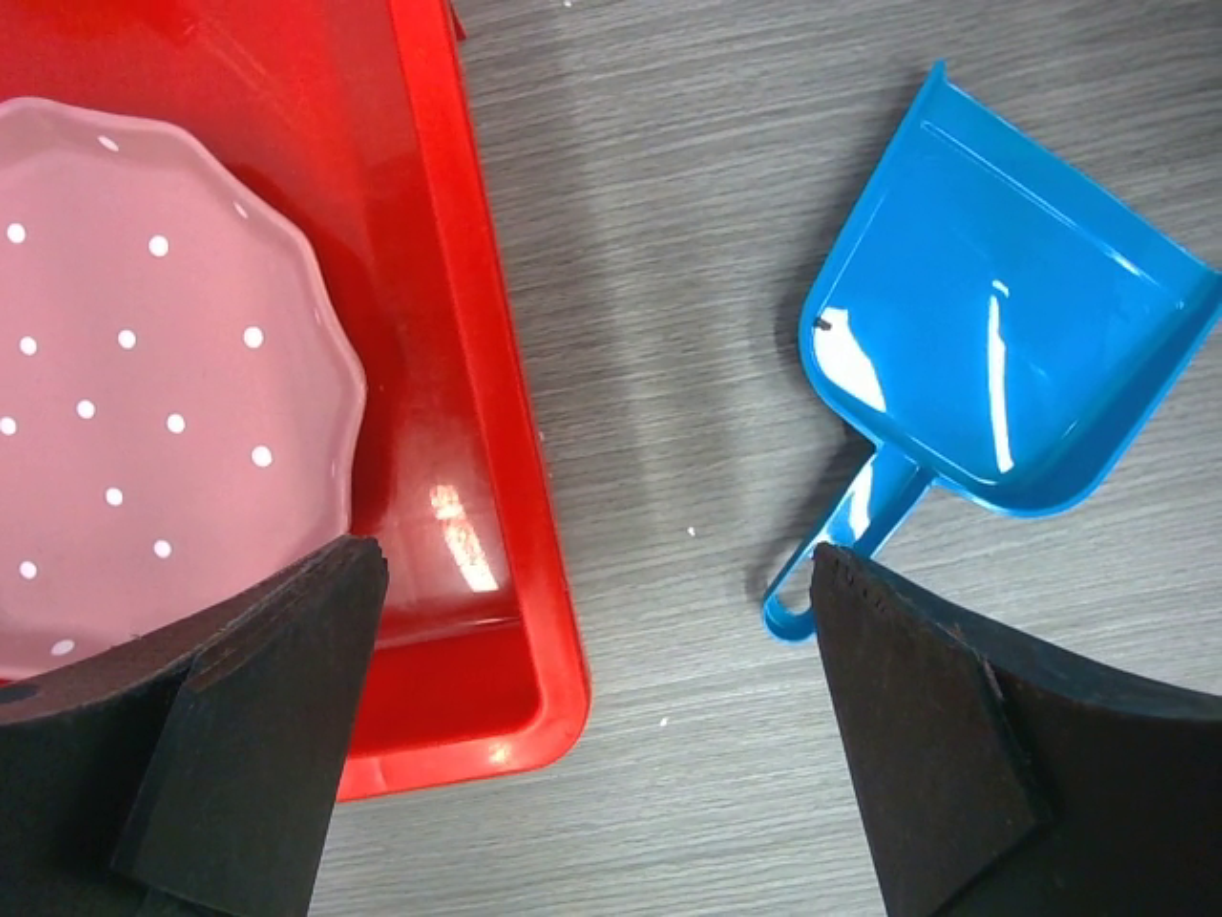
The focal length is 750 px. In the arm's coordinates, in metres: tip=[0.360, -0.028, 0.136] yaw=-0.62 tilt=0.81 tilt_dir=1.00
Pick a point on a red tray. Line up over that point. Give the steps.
Red tray: at (501, 383)
Spot straight below the gripper: (617, 489)
Gap right in the picture: about -0.026 m
Gap up in the picture: about 0.035 m
Picture right, in the arm's axes = (cos(yaw), sin(yaw)) = (cos(-0.62), sin(-0.62)) = (0.814, -0.581)
Picture up, in the arm's axes = (-sin(yaw), cos(yaw)) = (0.581, 0.814)
Move = gap right * picture right + gap up * picture up = -0.026 * (0.814, -0.581) + 0.035 * (0.581, 0.814) = (-0.001, 0.044) m
Target = tip + move = (0.360, -0.028) + (-0.001, 0.044) = (0.359, 0.016) m
Length of the move = sqrt((-0.001)^2 + 0.044^2) = 0.044 m
Already lined up (within 0.02 m)? 0.044 >= 0.02, so no
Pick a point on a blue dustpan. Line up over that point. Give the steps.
Blue dustpan: at (1003, 363)
Spot straight below the gripper: (617, 489)
Gap right in the picture: about 0.134 m
Gap up in the picture: about 0.044 m
Picture right, in the arm's axes = (cos(yaw), sin(yaw)) = (cos(-0.62), sin(-0.62)) = (0.814, -0.581)
Picture up, in the arm's axes = (-sin(yaw), cos(yaw)) = (0.581, 0.814)
Move = gap right * picture right + gap up * picture up = 0.134 * (0.814, -0.581) + 0.044 * (0.581, 0.814) = (0.135, -0.042) m
Target = tip + move = (0.360, -0.028) + (0.135, -0.042) = (0.495, -0.070) m
Length of the move = sqrt(0.135^2 + (-0.042)^2) = 0.141 m
Already lined up (within 0.02 m)? 0.141 >= 0.02, so no
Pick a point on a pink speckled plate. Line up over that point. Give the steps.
Pink speckled plate: at (134, 383)
Spot straight below the gripper: (617, 489)
Gap right in the picture: about -0.166 m
Gap up in the picture: about 0.038 m
Picture right, in the arm's axes = (cos(yaw), sin(yaw)) = (cos(-0.62), sin(-0.62)) = (0.814, -0.581)
Picture up, in the arm's axes = (-sin(yaw), cos(yaw)) = (0.581, 0.814)
Move = gap right * picture right + gap up * picture up = -0.166 * (0.814, -0.581) + 0.038 * (0.581, 0.814) = (-0.113, 0.127) m
Target = tip + move = (0.360, -0.028) + (-0.113, 0.127) = (0.247, 0.099) m
Length of the move = sqrt((-0.113)^2 + 0.127^2) = 0.170 m
Already lined up (within 0.02 m)? 0.170 >= 0.02, so no
